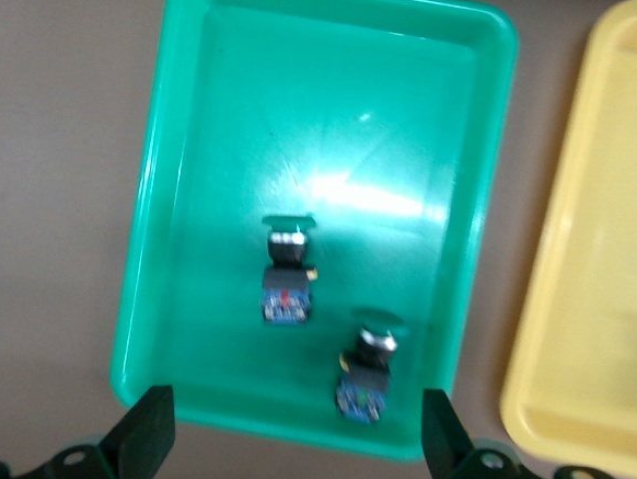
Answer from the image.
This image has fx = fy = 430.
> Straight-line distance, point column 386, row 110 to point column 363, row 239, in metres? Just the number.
0.100
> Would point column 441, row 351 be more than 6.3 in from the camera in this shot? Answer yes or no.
yes
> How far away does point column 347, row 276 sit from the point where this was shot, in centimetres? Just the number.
33.0
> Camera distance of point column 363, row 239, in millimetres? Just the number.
328
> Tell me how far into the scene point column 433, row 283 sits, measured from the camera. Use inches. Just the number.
12.8
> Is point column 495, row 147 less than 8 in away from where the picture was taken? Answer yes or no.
no
